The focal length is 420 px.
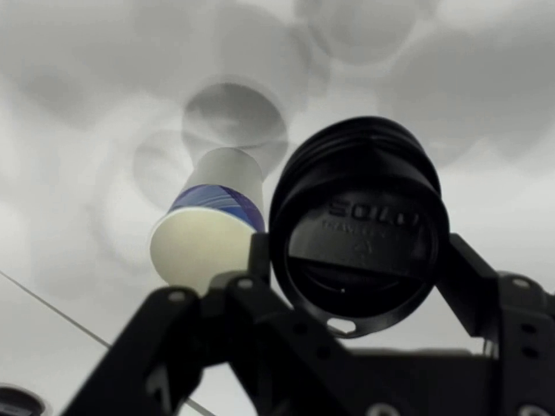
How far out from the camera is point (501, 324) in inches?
3.81

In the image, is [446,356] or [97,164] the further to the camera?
[97,164]

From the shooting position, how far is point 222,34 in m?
0.27

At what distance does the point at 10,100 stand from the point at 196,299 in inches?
10.22

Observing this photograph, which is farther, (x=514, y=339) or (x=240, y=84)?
(x=240, y=84)

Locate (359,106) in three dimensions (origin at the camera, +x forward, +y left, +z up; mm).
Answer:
(290, -56, 69)

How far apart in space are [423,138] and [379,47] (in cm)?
7.5

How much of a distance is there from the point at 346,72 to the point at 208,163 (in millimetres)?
109

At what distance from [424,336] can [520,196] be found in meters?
0.18

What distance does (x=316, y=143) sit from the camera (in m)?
0.15

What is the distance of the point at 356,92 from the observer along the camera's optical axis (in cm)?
28.4

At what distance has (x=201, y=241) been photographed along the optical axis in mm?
243

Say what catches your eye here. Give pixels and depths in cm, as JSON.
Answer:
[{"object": "black lid", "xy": [364, 211], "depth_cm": 14.0}]

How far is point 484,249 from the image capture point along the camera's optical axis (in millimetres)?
363

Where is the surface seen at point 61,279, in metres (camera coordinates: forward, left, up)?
(0.397, 0.203, -0.067)

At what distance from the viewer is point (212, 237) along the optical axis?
0.791ft

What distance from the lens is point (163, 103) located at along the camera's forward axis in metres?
0.29

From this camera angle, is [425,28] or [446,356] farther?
[425,28]
